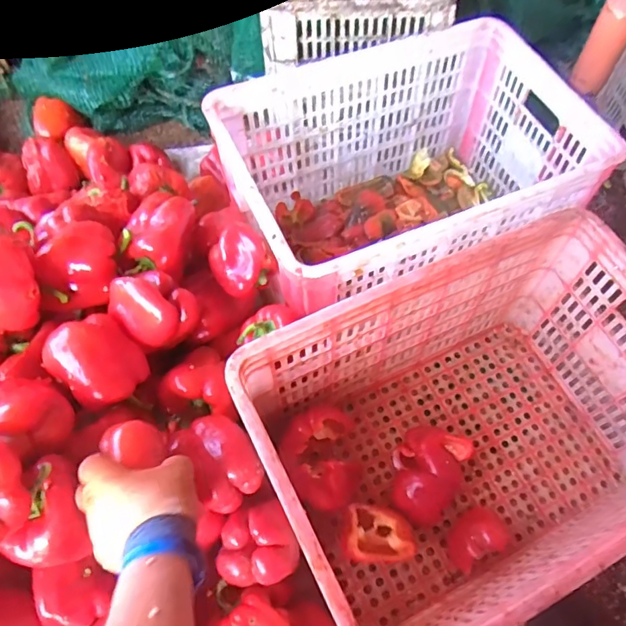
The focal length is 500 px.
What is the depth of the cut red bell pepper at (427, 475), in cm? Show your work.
Edge pixels: (443, 430), (409, 519)
Physical size ~ 14.0 cm
Size in the image = sqrt((443 - 409)**2 + (519 - 430)**2) = 95 px
Distance = focal length * physical size / size in the image = 500 * 14.0 / 95 = 73.7 cm
